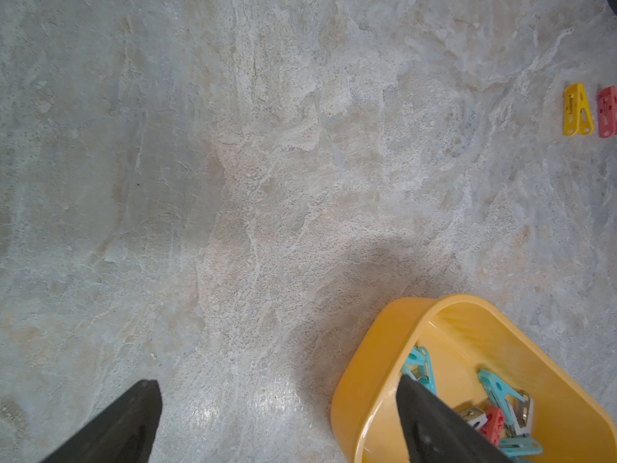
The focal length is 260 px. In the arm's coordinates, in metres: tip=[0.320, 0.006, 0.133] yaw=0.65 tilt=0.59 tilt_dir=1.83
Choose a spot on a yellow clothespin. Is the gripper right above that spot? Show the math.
Yellow clothespin: at (579, 122)
Spot straight below the gripper: (245, 317)
Offset right in the image ≈ 0.384 m
Offset up in the image ≈ 0.190 m
Image right, in the arm's axes = (cos(yaw), sin(yaw)) = (cos(0.65), sin(0.65)) = (0.796, 0.605)
Image up, in the arm's axes = (-sin(yaw), cos(yaw)) = (-0.605, 0.796)
Move = offset right × image right + offset up × image up = 0.384 × (0.796, 0.605) + 0.190 × (-0.605, 0.796) = (0.191, 0.384) m
Target = tip + move = (0.320, 0.006) + (0.191, 0.384) = (0.511, 0.390) m
Distance to move = √(0.191² + 0.384²) = 0.429 m
Lined up (within 0.02 m)? 0.429 ≥ 0.02, so no
